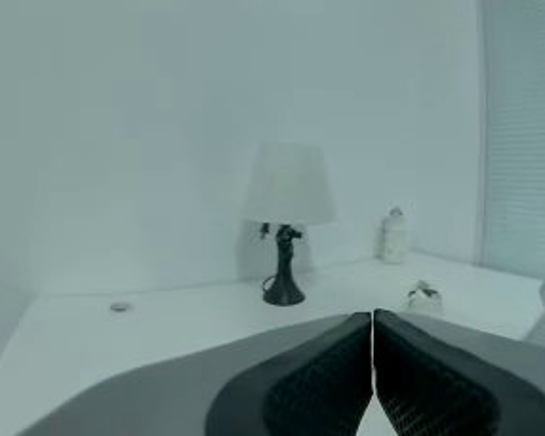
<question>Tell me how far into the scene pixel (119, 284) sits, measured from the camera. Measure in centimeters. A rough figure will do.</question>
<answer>The camera is 72 cm from pixel (119, 284).</answer>
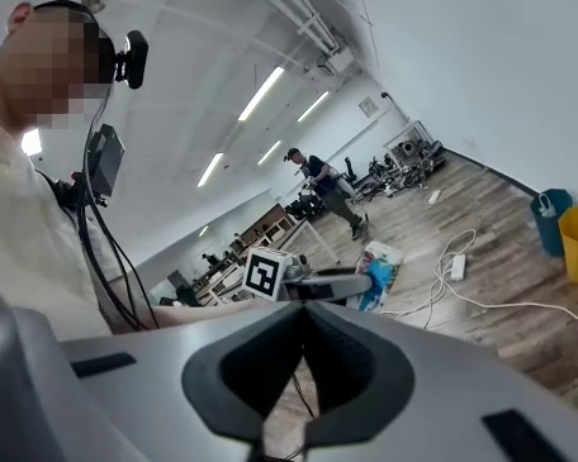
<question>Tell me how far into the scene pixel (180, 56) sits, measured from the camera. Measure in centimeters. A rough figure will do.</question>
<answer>The camera is 201 cm from pixel (180, 56).</answer>
